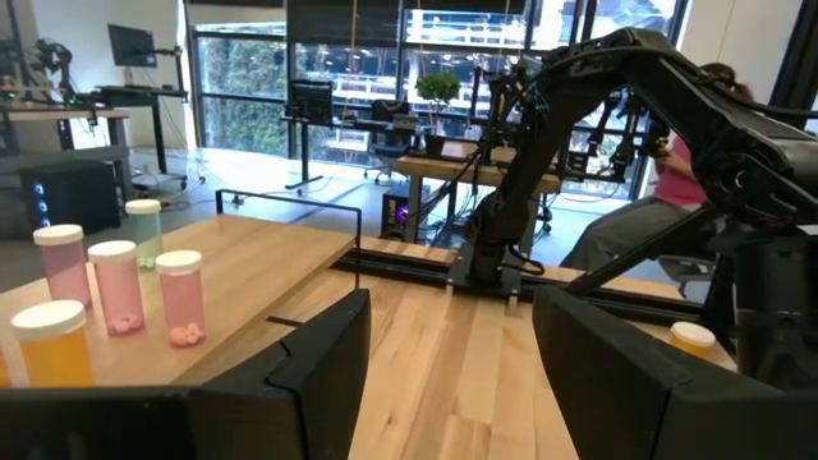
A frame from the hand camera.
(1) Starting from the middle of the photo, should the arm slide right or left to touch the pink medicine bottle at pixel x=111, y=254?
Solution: left
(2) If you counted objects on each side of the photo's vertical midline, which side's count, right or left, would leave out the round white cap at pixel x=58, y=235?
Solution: right
